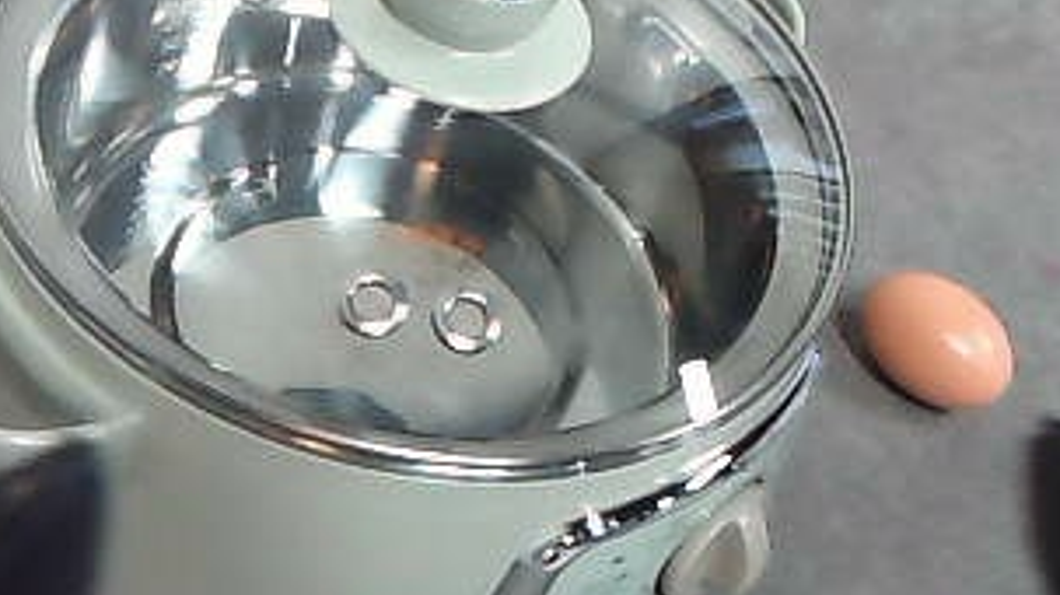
**How much is the width of the egg? Use m. Digits only.**
0.058

